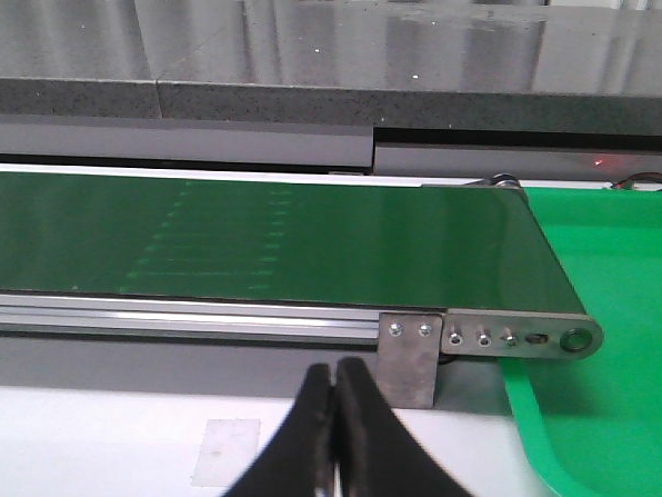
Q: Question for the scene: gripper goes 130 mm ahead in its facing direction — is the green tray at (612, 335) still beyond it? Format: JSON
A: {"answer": true}
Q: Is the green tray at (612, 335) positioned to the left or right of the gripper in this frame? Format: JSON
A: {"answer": "right"}
